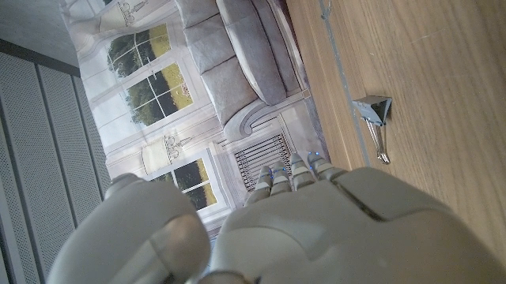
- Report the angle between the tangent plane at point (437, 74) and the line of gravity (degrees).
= 90
